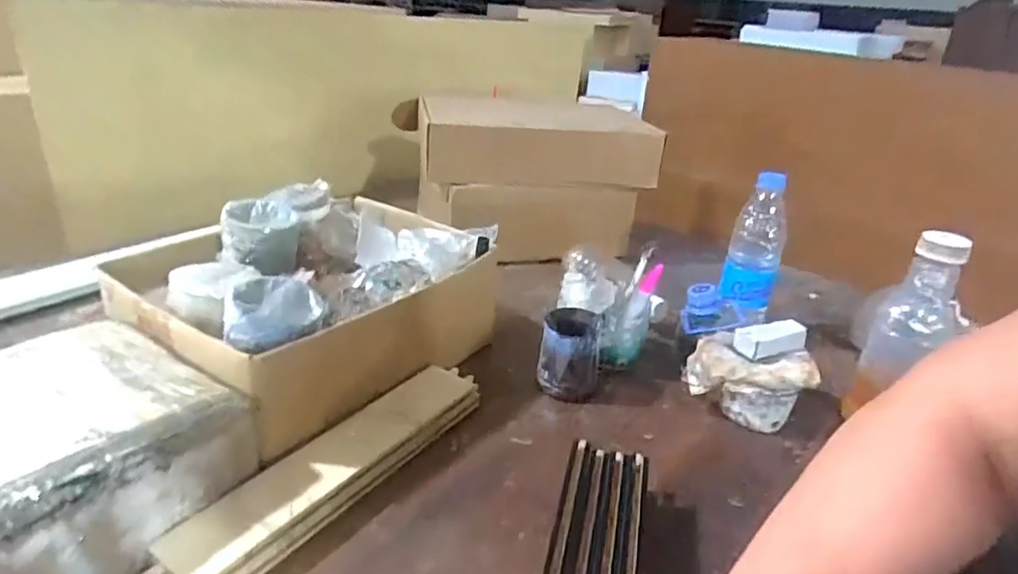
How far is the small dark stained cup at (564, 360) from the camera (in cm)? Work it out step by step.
Edges: (568, 307), (568, 401)
Physical size ≈ 10.0 cm
Apparent size = 401 - 307 = 94 px
Focal length ≈ 600 px
Distance from the camera = focal length * physical size / apparent size = 600 * 10.0 / 94 = 63.8 cm
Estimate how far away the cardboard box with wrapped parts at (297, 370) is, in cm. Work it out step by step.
Edges: (159, 343), (496, 245)
Physical size ≈ 36.9 cm
Apparent size = sqrt((496 - 159)^2 + (343 - 245)^2) = 351 px
Distance from the camera = focal length * physical size / apparent size = 600 * 36.9 / 351 = 63.1 cm
